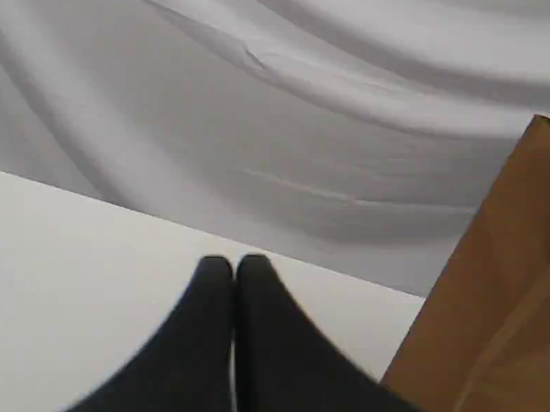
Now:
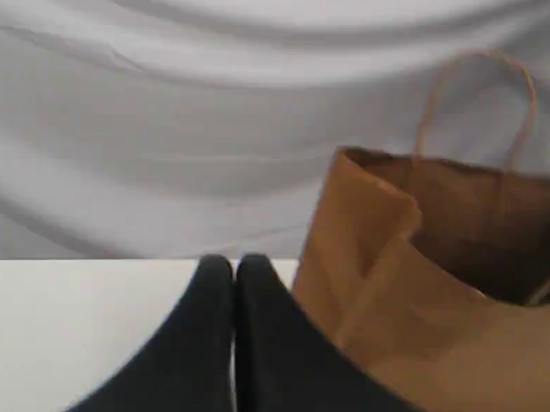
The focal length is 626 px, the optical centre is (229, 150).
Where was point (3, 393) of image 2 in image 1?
[96, 306]
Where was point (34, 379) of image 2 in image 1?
[127, 302]
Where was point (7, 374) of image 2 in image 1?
[101, 290]
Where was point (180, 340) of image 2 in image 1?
on the gripper
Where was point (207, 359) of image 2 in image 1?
on the gripper
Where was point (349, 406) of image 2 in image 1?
on the gripper
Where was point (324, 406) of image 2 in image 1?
on the gripper
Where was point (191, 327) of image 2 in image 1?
on the gripper
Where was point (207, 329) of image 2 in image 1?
on the gripper
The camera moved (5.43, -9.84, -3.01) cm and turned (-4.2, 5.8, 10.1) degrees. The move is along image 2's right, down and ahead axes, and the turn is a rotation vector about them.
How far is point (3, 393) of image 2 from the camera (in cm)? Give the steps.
In image 1: (96, 306)
Lens distortion: small
Corrected for the turn = (96, 306) rotated by (4.2, -5.8, -10.1) degrees = (57, 288)
Disparity in y = 288 - 393 = -105 px
Pixels from centre = 288 - 150 = 138 px
Depth = (focal length · move down - pixels from centre · move ahead) / disparity = (626 · (-9.84) - 138 · (-3.01)) / (-105) = (-6159.84 - (-415.38)) / (-105) = -5744.46 / (-105) = 54.7 cm
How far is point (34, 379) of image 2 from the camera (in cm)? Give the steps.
In image 1: (127, 302)
Lens distortion: small
Corrected for the turn = (127, 302) rotated by (4.2, -5.8, -10.1) degrees = (88, 278)
Disparity in y = 278 - 379 = -101 px
Pixels from centre = 278 - 150 = 128 px
Depth = (focal length · move down - pixels from centre · move ahead) / disparity = (626 · (-9.84) - 128 · (-3.01)) / (-101) = (-6159.84 - (-385.28)) / (-101) = -5774.56 / (-101) = 57.2 cm
